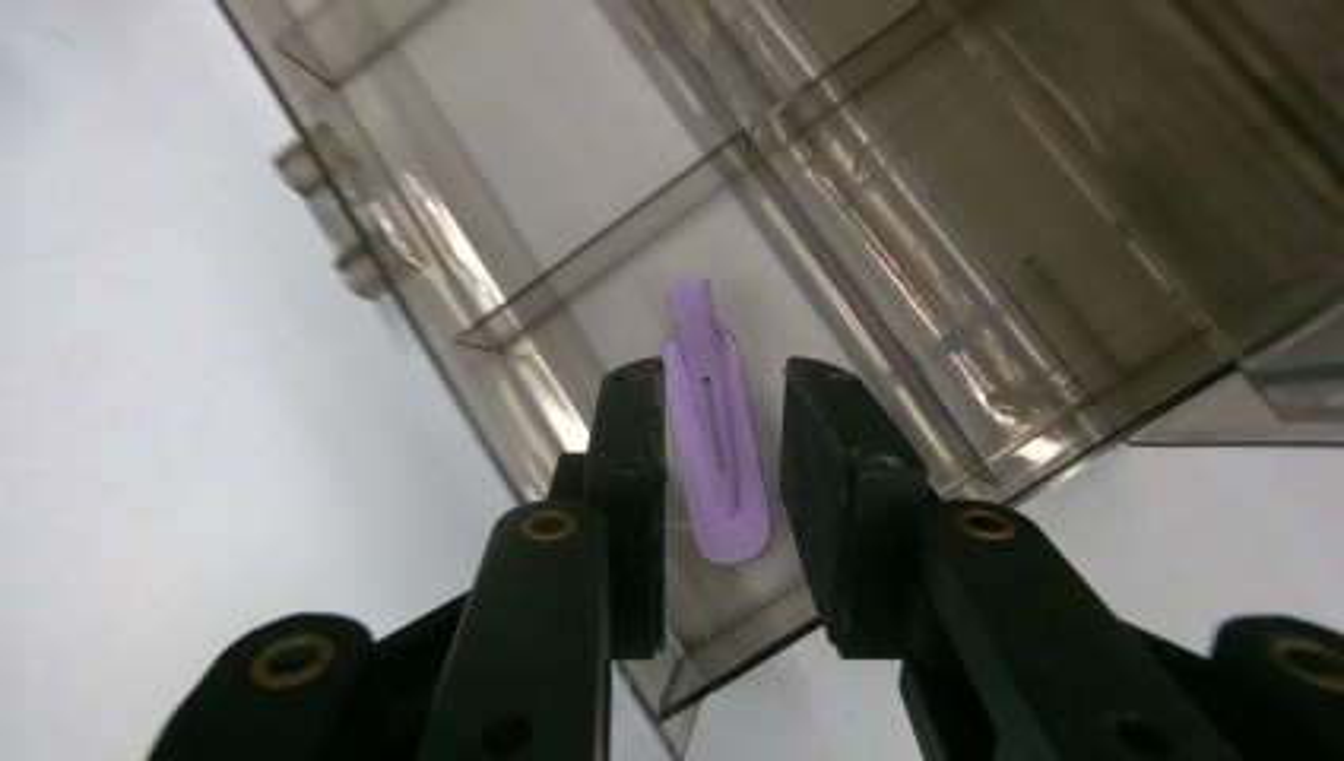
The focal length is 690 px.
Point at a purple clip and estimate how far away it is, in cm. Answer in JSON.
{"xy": [702, 363], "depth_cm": 10.6}
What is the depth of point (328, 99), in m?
0.150
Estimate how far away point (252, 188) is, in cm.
15.3
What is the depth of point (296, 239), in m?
0.150
